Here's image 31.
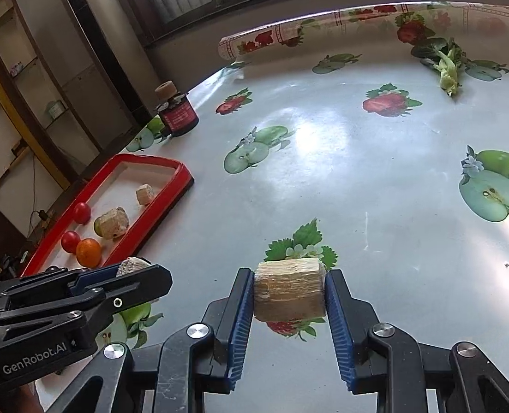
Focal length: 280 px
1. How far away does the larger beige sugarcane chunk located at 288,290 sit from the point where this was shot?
11.4 cm
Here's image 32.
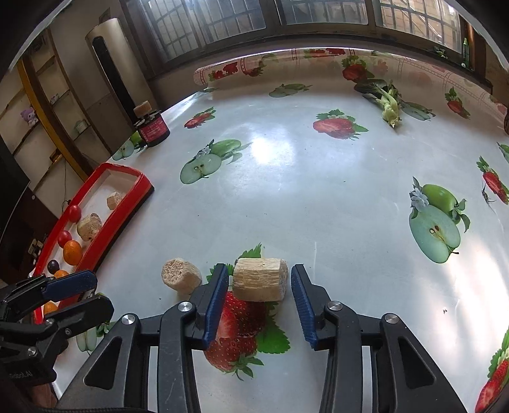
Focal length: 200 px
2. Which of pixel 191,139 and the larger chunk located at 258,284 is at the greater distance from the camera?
Pixel 191,139
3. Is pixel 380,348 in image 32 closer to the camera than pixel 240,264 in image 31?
Yes
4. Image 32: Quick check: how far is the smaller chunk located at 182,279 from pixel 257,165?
14.3 cm
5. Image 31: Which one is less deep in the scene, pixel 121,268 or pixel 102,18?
Pixel 121,268
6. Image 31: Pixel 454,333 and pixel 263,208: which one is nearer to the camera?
Pixel 454,333
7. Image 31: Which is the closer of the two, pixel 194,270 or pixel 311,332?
Pixel 311,332
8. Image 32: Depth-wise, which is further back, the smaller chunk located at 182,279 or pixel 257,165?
Pixel 257,165
